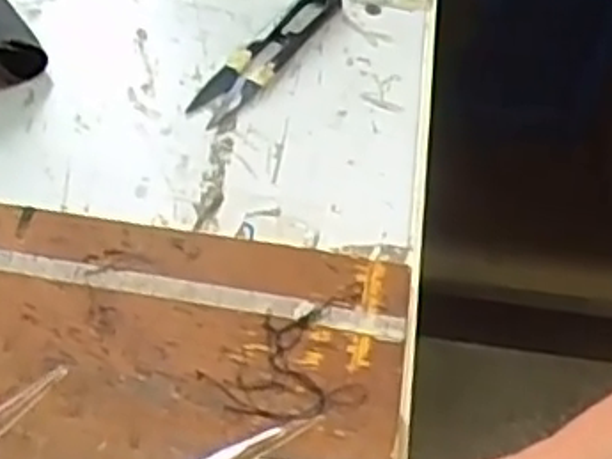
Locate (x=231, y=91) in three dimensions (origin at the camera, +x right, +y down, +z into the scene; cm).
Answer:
(-3.4, -6.4, 46.0)

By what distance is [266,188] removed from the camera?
1.423 ft

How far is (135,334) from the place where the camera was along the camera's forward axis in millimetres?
379

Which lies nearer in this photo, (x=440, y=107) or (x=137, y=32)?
(x=137, y=32)

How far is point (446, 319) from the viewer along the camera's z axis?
119.4cm

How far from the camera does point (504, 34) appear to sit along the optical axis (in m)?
1.04

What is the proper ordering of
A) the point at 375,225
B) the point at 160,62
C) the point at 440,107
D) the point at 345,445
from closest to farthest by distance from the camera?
the point at 345,445 < the point at 375,225 < the point at 160,62 < the point at 440,107

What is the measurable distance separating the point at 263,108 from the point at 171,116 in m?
0.04

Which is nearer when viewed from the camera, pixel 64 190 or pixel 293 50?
pixel 64 190

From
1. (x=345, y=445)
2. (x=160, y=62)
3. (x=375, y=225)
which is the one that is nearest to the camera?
(x=345, y=445)

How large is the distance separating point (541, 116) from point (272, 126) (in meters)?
0.74

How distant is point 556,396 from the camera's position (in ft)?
4.00

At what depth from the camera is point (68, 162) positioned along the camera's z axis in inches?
17.15

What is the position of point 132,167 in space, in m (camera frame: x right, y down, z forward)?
(-0.075, -0.027, 0.435)

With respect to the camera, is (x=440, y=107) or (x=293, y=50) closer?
(x=293, y=50)

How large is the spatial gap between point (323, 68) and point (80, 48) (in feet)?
0.38

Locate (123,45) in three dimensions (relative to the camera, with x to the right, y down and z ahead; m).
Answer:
(-0.088, -0.088, 0.478)

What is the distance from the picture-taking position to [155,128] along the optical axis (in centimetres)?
45.0

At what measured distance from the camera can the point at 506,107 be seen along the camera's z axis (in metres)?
1.14

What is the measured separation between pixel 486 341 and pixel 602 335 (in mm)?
136

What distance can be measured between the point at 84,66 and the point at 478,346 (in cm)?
85.2

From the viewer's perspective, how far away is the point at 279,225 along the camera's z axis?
424 millimetres

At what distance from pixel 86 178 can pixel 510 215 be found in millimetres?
929
